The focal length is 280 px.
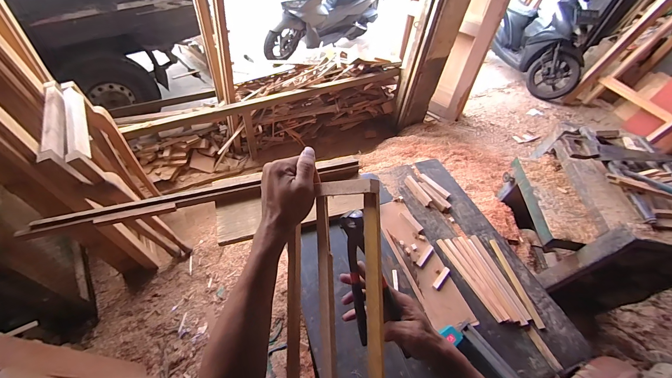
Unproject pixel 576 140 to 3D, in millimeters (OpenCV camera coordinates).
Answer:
(1045, -212, 1236)

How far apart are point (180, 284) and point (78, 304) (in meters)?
0.453

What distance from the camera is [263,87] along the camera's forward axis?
1.994 metres

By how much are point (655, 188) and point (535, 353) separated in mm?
831

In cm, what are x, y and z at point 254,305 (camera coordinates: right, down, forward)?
(-10.0, 14.3, 34.9)

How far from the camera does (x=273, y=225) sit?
351mm

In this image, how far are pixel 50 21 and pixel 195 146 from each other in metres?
0.944

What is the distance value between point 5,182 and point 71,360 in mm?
669

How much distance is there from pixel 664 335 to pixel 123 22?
11.993 feet

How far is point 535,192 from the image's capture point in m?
1.350

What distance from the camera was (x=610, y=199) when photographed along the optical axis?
1169mm

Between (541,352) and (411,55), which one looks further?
(411,55)

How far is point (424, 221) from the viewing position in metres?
1.027

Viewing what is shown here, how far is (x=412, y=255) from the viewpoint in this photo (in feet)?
3.051

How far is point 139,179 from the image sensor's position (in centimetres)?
171.7

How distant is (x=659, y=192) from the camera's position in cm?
103.2

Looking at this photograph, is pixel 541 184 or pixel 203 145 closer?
pixel 541 184

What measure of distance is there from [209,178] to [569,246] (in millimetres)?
2151

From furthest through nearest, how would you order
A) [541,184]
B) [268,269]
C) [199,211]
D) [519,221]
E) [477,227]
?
[199,211] → [519,221] → [541,184] → [477,227] → [268,269]

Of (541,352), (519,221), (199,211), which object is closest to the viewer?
(541,352)

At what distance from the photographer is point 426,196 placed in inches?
41.96

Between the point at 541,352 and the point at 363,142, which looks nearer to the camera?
the point at 541,352

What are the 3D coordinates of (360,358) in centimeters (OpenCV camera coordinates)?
(6.2, 43.0, 72.4)
